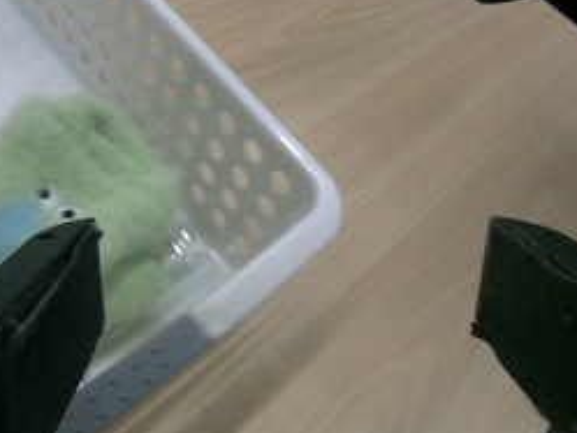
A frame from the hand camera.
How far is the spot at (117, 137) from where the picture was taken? Around 189mm.
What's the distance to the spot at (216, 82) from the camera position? Around 176mm.
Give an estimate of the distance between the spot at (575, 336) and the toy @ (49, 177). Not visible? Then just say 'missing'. Around 164mm.
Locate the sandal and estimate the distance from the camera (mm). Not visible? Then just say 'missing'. missing
